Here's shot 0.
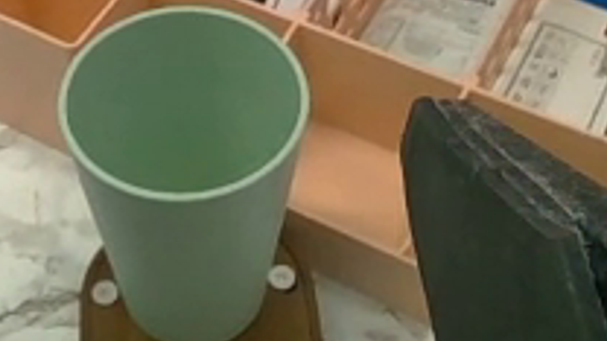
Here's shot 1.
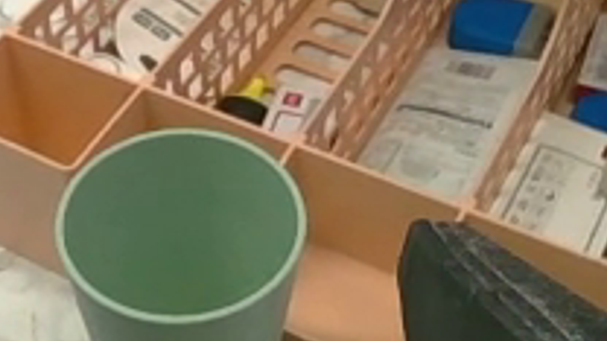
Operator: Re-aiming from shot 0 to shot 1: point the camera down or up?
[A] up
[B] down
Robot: A
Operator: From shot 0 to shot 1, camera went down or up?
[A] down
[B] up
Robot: B
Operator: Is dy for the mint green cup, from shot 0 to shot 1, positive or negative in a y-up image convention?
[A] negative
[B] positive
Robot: A
